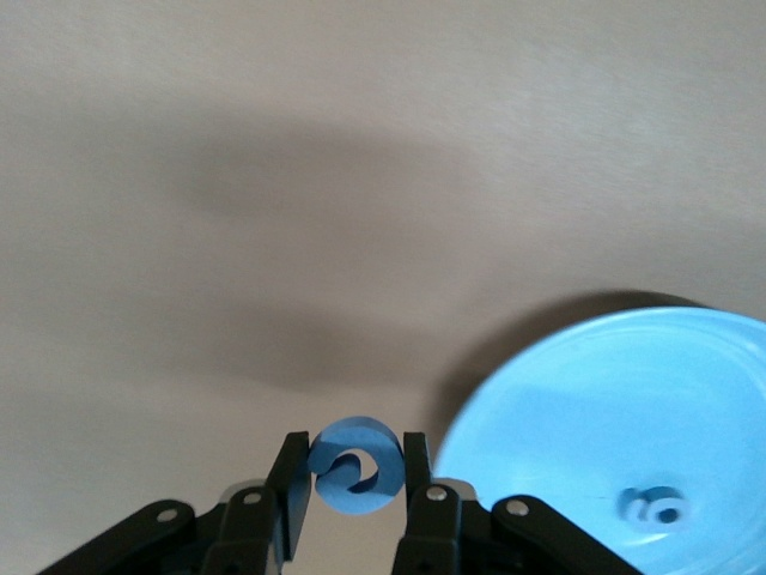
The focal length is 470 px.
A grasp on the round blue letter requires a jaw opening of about 1.1 in.
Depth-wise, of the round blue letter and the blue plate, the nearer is the round blue letter.
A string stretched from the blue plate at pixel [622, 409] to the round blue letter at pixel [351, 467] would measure 5.8 in.
